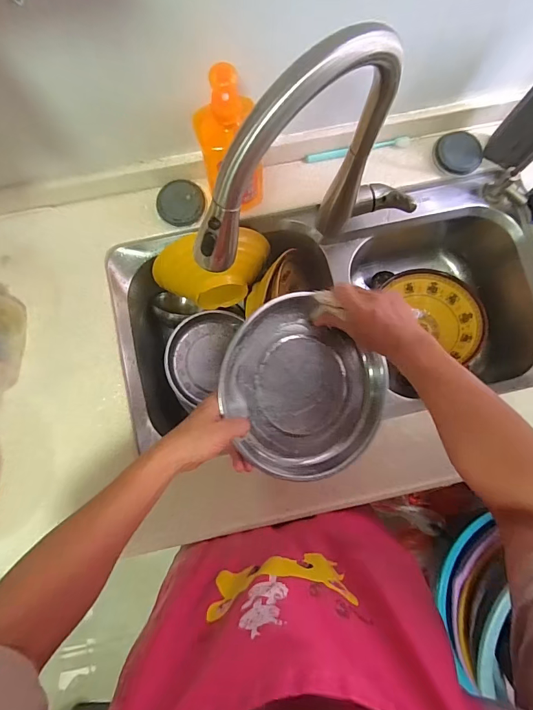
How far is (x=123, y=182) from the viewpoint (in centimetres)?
64.8

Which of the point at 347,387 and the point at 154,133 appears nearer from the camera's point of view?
the point at 347,387

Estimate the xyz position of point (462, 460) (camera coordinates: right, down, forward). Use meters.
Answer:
(0.210, 0.113, 0.404)

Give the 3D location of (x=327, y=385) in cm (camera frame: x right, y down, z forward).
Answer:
(9.0, 4.4, 55.6)

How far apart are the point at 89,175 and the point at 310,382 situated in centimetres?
49.1

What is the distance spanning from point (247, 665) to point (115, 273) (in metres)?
0.619

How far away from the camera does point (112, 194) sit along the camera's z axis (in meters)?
0.661

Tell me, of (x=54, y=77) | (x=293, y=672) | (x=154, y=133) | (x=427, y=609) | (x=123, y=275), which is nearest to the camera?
(x=293, y=672)

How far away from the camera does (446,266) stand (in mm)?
867

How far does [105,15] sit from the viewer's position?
46.9 cm

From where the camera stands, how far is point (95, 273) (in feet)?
2.173

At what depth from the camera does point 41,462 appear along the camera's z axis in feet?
2.025

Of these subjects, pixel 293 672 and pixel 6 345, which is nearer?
pixel 293 672

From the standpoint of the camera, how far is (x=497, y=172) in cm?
68.3

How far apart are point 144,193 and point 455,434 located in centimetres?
61.7

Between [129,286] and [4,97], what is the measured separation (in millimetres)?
304

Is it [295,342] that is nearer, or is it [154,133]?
[295,342]

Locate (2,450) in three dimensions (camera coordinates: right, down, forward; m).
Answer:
(-0.437, 0.158, 0.625)

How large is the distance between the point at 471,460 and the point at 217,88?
0.502 m

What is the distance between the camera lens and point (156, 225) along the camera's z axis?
661 millimetres

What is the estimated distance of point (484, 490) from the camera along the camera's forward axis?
14.87 inches

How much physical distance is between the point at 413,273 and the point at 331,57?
0.615 meters

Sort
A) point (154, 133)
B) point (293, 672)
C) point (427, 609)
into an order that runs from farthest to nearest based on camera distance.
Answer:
point (154, 133), point (427, 609), point (293, 672)
